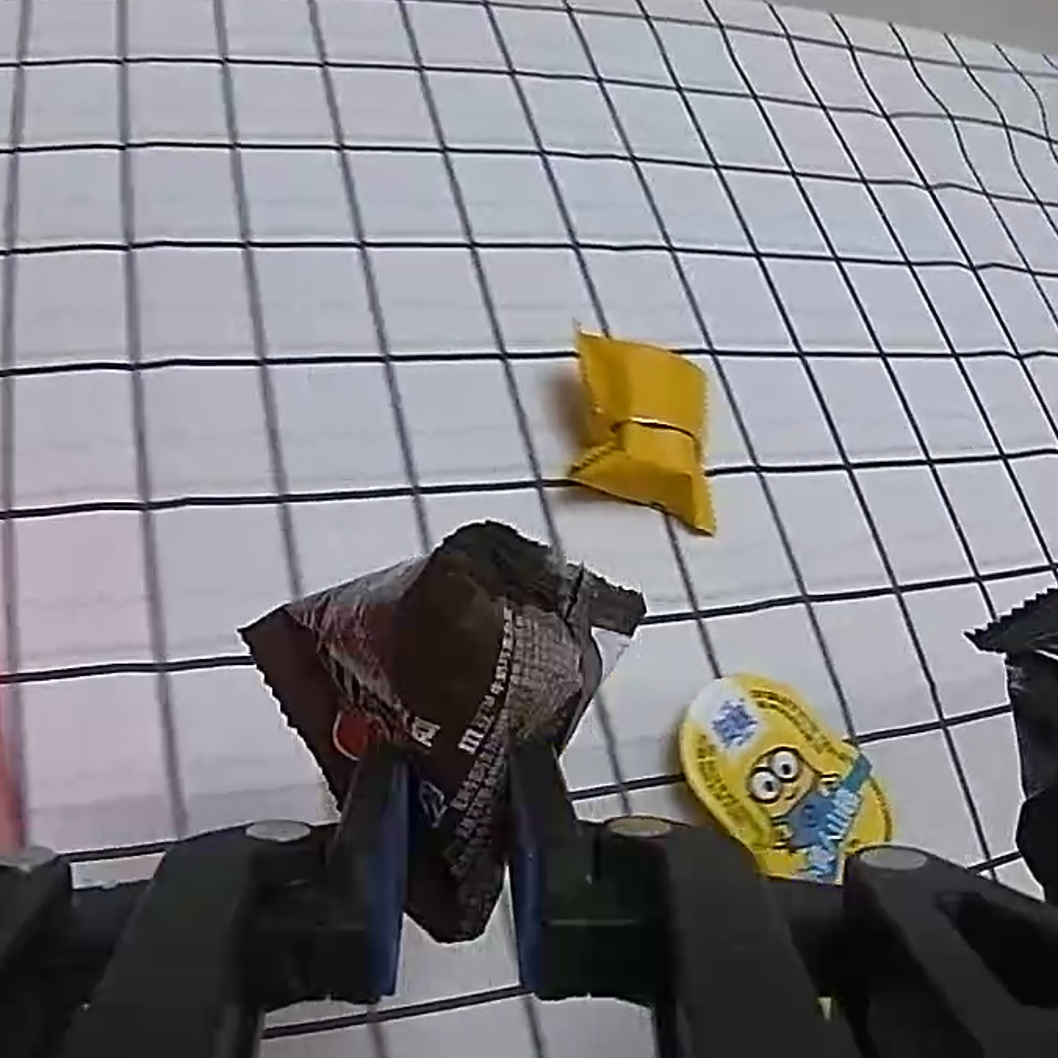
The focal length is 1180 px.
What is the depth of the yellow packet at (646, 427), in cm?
35.8
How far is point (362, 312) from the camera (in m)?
0.364
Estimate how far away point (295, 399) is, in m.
0.340
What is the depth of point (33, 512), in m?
0.301
